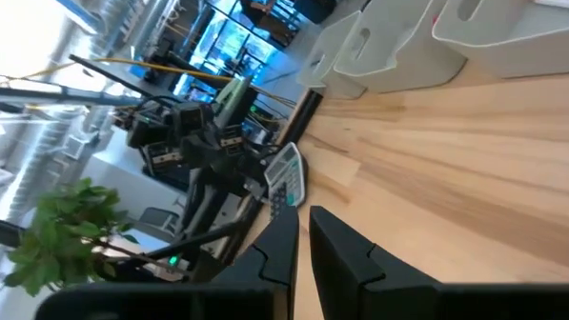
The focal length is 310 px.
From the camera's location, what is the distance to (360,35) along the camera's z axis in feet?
1.723

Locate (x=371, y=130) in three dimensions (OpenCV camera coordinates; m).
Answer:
(0.135, -0.045, 0.486)

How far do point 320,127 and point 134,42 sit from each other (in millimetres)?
4406

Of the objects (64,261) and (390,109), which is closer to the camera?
(390,109)

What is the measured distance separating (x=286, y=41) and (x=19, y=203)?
458.2 centimetres

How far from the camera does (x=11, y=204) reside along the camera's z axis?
3.897 metres

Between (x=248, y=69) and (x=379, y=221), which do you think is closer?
(x=379, y=221)

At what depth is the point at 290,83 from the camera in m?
4.787

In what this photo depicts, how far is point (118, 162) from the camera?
15.809 feet

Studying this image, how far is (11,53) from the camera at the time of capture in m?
2.752

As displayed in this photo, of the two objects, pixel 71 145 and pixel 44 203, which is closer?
pixel 44 203

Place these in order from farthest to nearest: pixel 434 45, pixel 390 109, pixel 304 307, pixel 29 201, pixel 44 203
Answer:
pixel 29 201 → pixel 44 203 → pixel 390 109 → pixel 304 307 → pixel 434 45

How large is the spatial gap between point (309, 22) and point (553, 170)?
5.762 m

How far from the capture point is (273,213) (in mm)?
633

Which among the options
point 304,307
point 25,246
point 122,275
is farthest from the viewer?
point 122,275

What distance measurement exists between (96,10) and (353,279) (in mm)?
4651

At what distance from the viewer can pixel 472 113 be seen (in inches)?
12.71

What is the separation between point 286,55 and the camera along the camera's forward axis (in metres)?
5.345

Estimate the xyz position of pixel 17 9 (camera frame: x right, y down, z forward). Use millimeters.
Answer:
(-2378, -1347, 2704)

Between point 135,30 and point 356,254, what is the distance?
4940 mm

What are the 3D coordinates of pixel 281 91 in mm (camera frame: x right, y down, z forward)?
(-49, -1075, 4909)

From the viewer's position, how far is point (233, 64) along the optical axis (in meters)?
4.926

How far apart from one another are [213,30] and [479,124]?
16.444ft
